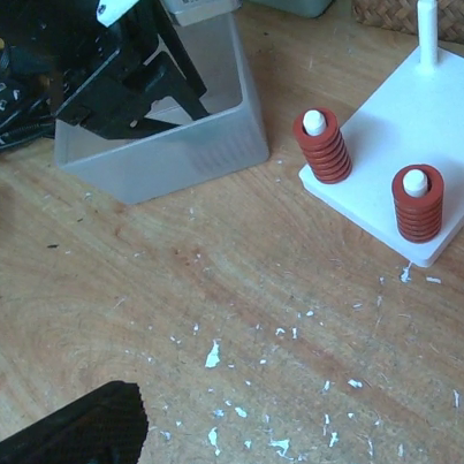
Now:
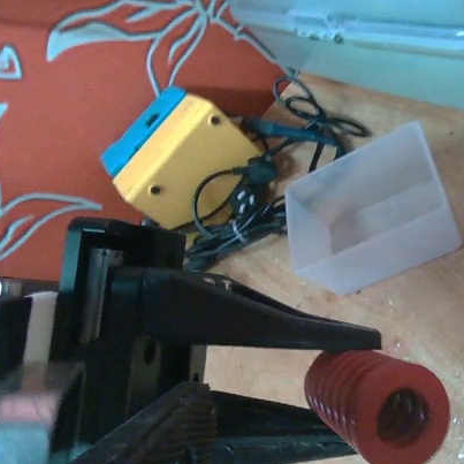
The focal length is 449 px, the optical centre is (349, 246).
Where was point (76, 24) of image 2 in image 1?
out of view
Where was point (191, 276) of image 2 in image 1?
moved
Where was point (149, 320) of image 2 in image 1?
out of view
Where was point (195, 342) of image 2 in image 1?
moved
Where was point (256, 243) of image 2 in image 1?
[24, 150]
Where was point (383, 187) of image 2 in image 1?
hidden
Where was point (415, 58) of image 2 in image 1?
out of view
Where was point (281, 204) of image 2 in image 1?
hidden
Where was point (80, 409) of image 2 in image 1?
out of view
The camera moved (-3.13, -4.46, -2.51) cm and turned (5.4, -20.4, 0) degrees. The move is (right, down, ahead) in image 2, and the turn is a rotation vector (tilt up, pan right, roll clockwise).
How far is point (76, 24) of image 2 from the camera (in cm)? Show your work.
Match in image 1: out of view, so can't triangulate
Depth by eye: about 53.9 cm
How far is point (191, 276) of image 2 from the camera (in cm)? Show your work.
Match in image 1: it moved, so can't triangulate
Depth by eye: about 14.1 cm
